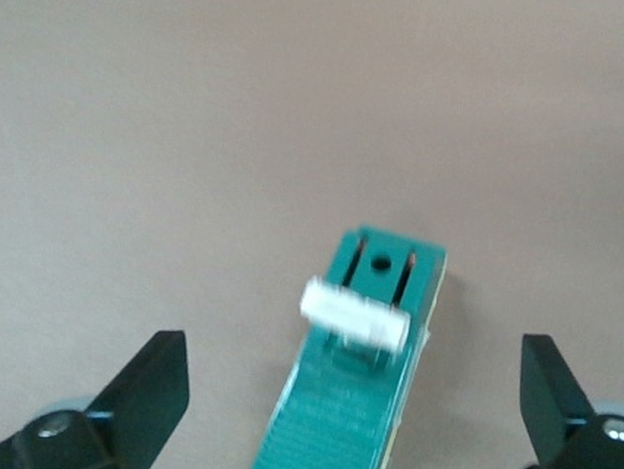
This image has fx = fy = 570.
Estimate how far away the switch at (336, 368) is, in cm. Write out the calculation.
Actual span ≈ 4.5 cm
Edges: (297, 356), (408, 391)
Apparent span = √((408 − 297)² + (391 − 356)²) = 116 px
Depth = focal length × actual span / apparent span = 570 × 4.5 / 116 = 22.1 cm
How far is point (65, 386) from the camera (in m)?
0.248
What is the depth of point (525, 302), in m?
0.271
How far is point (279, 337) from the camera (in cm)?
26.2
